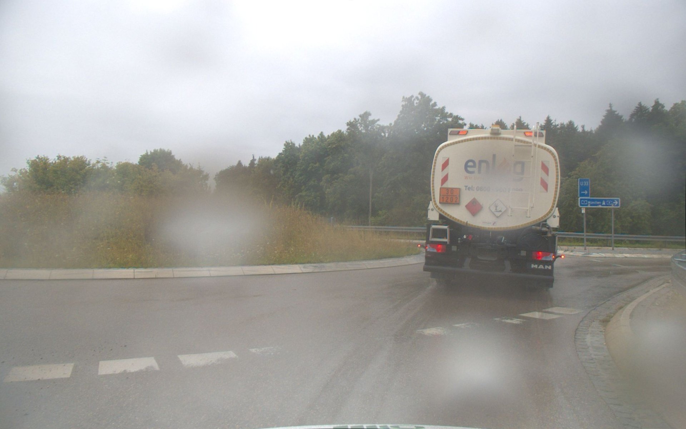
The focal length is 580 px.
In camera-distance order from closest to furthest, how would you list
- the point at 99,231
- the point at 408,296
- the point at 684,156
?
the point at 408,296 → the point at 99,231 → the point at 684,156

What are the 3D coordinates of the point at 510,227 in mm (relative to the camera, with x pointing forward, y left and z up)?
(10669, -2992, -298)

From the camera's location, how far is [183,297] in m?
14.9

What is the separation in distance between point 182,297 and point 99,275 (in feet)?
10.9

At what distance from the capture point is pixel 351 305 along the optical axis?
607 inches

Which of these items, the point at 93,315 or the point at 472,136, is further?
the point at 93,315

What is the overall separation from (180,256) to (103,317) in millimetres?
2291

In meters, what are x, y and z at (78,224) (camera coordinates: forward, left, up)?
(15.65, 7.34, -0.35)

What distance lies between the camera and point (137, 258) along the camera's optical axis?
14560 mm

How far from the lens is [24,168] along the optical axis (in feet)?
67.8

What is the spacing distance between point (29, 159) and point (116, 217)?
8.89m

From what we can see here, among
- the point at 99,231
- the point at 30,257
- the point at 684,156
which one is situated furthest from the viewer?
the point at 684,156

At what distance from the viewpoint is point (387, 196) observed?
36.5 feet

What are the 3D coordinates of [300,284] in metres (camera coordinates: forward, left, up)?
(15.49, 1.30, -1.89)

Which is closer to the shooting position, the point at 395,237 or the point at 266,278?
the point at 395,237

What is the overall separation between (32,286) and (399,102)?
7.66m

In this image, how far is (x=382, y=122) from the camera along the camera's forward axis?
1112 cm

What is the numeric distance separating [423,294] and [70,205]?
11.1 meters

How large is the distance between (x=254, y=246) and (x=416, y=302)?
20.1 ft

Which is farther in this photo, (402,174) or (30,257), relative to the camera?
(30,257)

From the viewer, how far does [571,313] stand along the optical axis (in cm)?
1033

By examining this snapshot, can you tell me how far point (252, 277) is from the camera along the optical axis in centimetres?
1538

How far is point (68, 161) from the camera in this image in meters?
20.8
